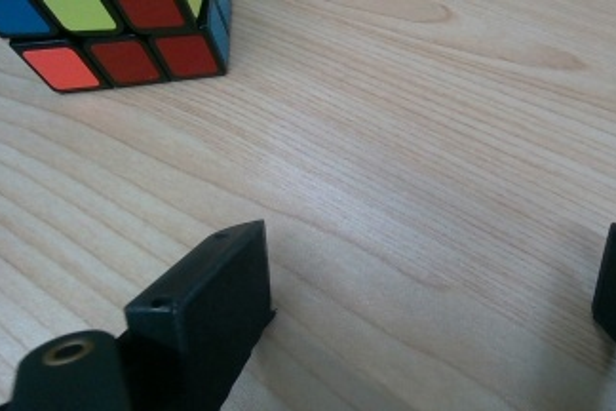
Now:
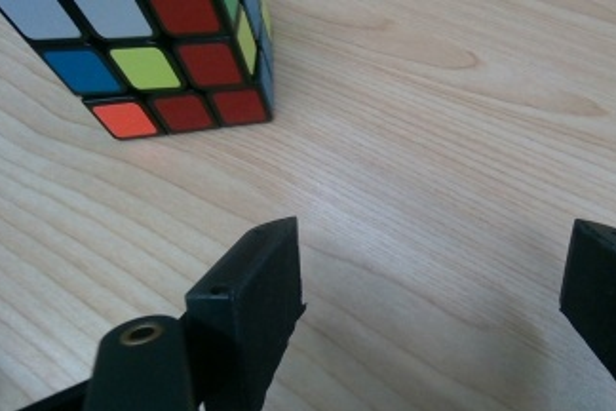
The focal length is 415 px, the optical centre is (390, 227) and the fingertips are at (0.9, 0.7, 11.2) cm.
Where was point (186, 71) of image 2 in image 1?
[121, 10]
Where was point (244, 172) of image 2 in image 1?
[192, 126]
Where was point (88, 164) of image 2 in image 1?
[24, 118]
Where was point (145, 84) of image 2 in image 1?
[77, 25]
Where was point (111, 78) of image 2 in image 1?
[39, 18]
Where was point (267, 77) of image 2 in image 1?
[218, 24]
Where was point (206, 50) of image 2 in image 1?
out of view
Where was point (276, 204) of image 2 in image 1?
[224, 159]
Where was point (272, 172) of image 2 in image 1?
[222, 126]
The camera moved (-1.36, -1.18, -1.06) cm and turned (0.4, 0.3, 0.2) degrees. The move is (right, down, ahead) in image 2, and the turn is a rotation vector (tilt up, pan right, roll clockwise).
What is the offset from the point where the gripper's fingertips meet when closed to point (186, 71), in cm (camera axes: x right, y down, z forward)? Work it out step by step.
In image 1: (121, 10)
Lens distortion: small
With the camera's turn undone = (121, 10) rotated by (-0.4, -0.3, -0.2) degrees = (118, 14)
Shift in x = 118 - 186 = -68 px
Pixels from centre = 118 - 390 = -272 px
Depth = (focal length × move right - pixels from centre × move ahead) / shift = (415 × (-1.36) - (-272) × (-1.06)) / (-68) = (-564.4 - 288.32) / (-68) = -852.72 / (-68) = 12.5 cm
Right of the camera = (x - centre x) × depth / focal length = (186 - 390) × 12.5 / 415 = -6.1 cm
Down from the camera = (y - centre y) × depth / focal length = (71 - 227) × 12.5 / 415 = -4.7 cm
From the fingertips = (right, down, depth) - fingertips = (-6.1, -4.7, 12.5) - (0.9, 0.7, 11.2) = (-7.0, -5.4, 1.3) cm
Between the fingers? no
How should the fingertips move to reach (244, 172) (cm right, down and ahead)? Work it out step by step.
In image 1: (192, 126)
Lens distortion: small
With the camera's turn undone = (192, 126) rotated by (-0.4, -0.3, -0.2) degrees = (189, 130)
Shift in x = 189 - 244 = -55 px
Pixels from centre = 189 - 390 = -201 px
Depth = (focal length × move right - pixels from centre × move ahead) / shift = (415 × (-1.36) - (-201) × (-1.06)) / (-55) = (-564.4 - 213.06) / (-55) = -777.46 / (-55) = 14.1 cm
Right of the camera = (x - centre x) × depth / focal length = (244 - 390) × 14.1 / 415 = -5.0 cm
Down from the camera = (y - centre y) × depth / focal length = (172 - 227) × 14.1 / 415 = -1.9 cm
From the fingertips = (right, down, depth) - fingertips = (-5.0, -1.9, 14.1) - (0.9, 0.7, 11.2) = (-5.9, -2.6, 2.9) cm
Between the fingers? no
